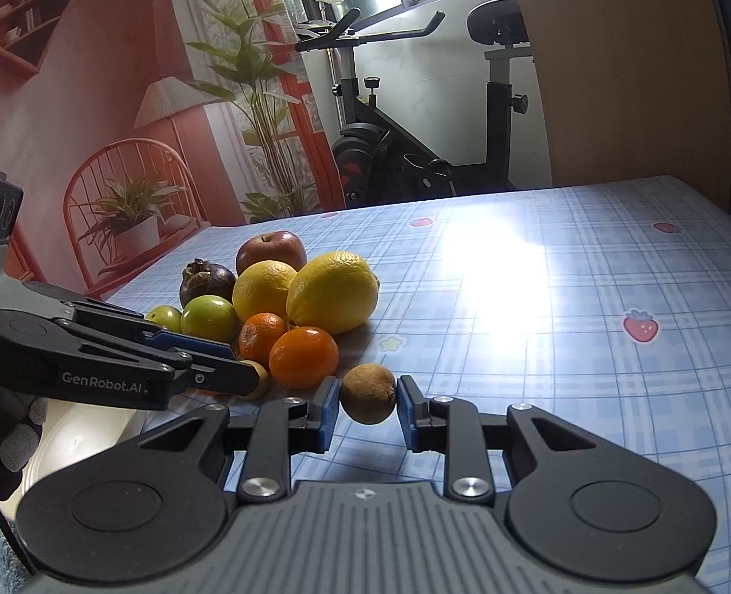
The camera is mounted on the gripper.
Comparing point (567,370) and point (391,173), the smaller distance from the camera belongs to point (567,370).
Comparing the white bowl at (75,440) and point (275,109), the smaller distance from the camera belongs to the white bowl at (75,440).
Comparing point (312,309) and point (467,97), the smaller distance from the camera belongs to point (312,309).
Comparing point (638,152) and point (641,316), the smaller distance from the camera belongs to point (641,316).
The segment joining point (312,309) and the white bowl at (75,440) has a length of 24 cm.
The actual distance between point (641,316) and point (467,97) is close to 121 cm.
